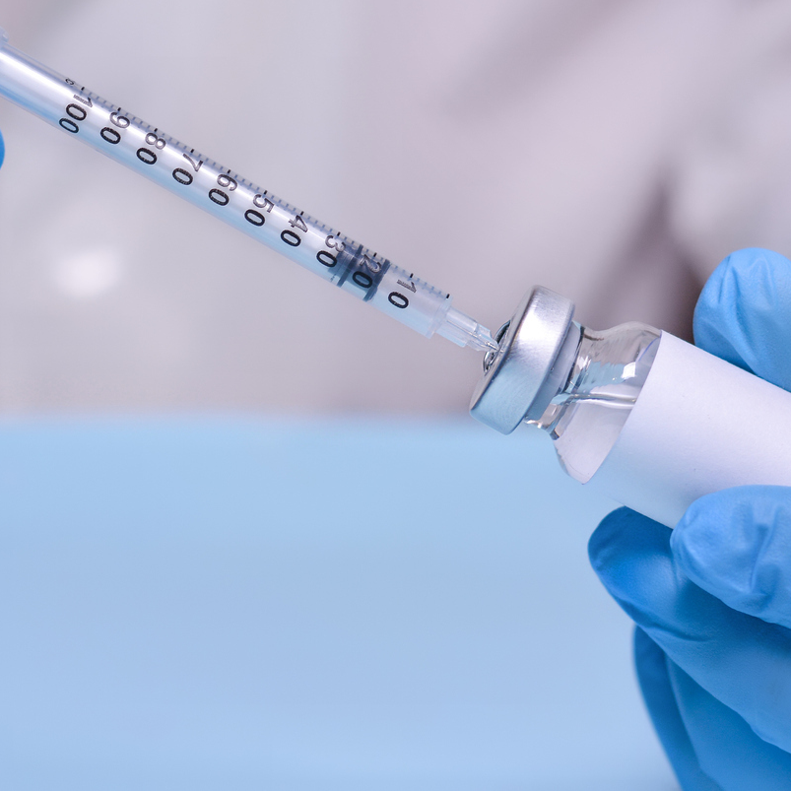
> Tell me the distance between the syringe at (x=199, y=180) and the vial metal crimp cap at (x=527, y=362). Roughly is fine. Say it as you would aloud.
Two inches
